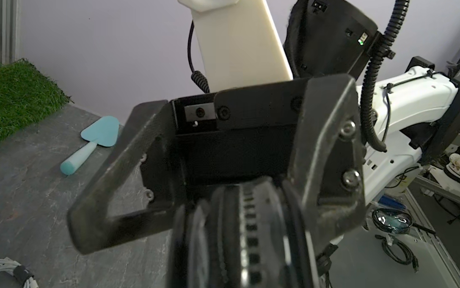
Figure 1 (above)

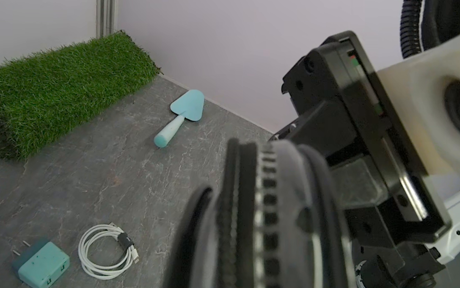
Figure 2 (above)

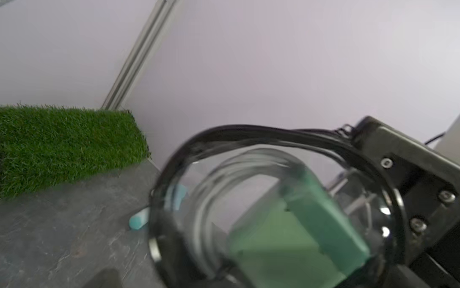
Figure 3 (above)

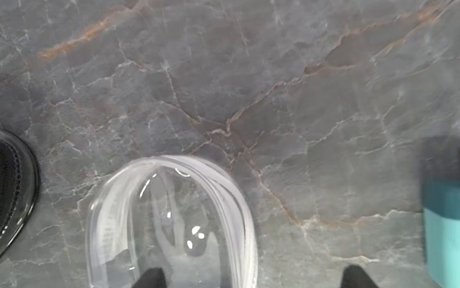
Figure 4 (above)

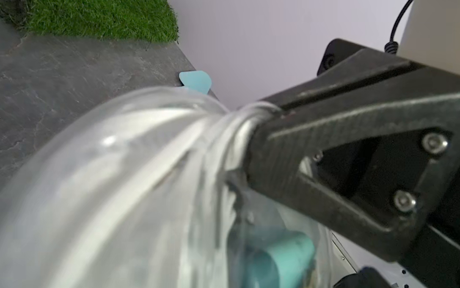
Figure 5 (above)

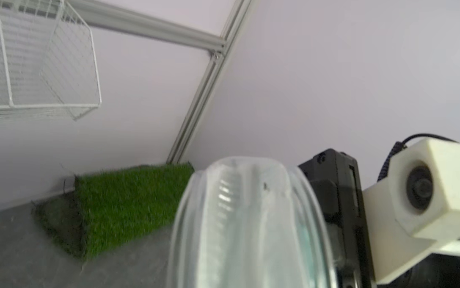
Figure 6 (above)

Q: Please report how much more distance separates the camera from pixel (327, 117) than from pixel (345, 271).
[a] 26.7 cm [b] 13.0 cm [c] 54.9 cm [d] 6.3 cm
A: [c] 54.9 cm
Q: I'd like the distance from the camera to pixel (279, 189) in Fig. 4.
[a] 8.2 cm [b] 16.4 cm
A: [b] 16.4 cm
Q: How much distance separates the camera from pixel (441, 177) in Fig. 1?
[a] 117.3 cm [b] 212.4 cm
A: [a] 117.3 cm
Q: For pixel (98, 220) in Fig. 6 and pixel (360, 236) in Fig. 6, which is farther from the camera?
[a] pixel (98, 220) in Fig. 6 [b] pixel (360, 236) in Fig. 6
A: [a] pixel (98, 220) in Fig. 6
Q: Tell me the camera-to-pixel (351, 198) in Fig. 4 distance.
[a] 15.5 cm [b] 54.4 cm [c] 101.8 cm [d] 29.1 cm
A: [a] 15.5 cm
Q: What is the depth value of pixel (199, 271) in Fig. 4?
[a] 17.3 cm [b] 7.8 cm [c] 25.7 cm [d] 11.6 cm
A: [a] 17.3 cm
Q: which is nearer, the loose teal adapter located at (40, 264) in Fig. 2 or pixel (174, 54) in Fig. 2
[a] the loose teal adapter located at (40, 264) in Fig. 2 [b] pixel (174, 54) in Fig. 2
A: [a] the loose teal adapter located at (40, 264) in Fig. 2
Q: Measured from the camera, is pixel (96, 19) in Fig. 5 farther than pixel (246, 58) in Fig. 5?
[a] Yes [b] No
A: [b] No
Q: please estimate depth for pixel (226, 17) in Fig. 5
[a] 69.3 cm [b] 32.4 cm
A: [a] 69.3 cm
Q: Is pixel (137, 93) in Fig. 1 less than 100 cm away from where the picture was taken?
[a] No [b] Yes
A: [b] Yes
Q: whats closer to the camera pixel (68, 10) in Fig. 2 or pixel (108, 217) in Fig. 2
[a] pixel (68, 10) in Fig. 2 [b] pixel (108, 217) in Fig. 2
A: [b] pixel (108, 217) in Fig. 2
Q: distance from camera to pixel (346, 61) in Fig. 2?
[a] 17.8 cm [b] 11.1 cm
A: [b] 11.1 cm
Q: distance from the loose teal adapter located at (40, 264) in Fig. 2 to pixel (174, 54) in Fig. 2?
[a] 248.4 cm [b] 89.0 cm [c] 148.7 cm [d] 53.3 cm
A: [d] 53.3 cm
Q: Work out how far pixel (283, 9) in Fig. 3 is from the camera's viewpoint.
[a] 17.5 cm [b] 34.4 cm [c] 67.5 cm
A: [c] 67.5 cm
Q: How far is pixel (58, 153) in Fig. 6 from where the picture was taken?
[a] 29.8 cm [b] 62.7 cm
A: [b] 62.7 cm
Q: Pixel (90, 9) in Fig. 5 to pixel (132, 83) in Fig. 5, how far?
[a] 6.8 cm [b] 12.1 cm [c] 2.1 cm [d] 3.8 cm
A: [b] 12.1 cm
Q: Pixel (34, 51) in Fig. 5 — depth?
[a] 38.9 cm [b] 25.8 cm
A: [a] 38.9 cm
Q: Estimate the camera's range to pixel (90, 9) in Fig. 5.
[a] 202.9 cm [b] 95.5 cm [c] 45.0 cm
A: [c] 45.0 cm
